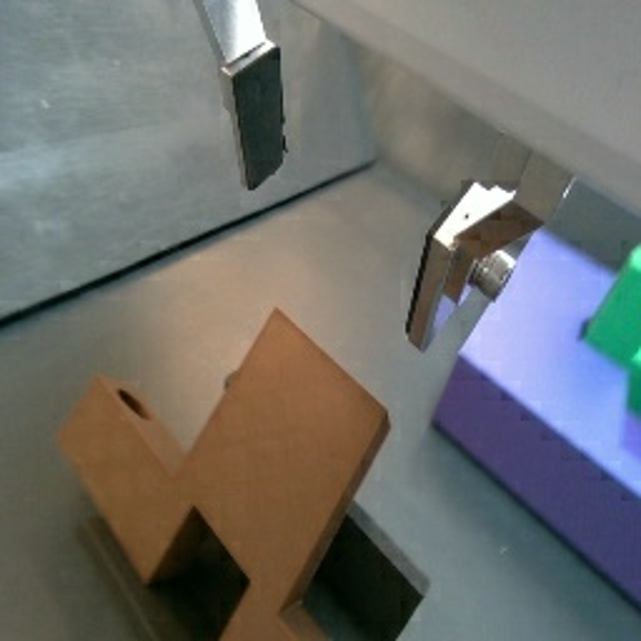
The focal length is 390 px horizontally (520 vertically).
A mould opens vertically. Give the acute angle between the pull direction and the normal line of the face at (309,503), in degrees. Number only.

40

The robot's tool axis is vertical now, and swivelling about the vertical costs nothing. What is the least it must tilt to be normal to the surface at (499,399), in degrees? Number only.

88

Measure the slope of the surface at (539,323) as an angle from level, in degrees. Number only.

1

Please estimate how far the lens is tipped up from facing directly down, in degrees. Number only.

53

